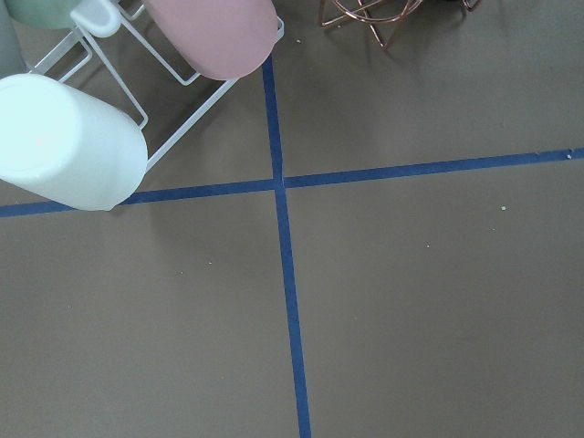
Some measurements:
Estimate the camera's range to the point at (433, 258). [inches]
14.8 inches
The point at (174, 221) is how far from the camera? [inches]
14.7 inches
Estimate depth: the point at (342, 213). [inches]
14.8 inches
From the camera, how far is the point at (451, 161)? [inches]
15.0 inches
Along the viewing direction, how far away is the point at (477, 328)? [inches]
14.7 inches
Could you estimate how far the point at (133, 103) is from the camera? [inches]
14.8 inches
Can you tell if the point at (400, 347) is more than 6 inches away from the camera? Yes or no?
yes
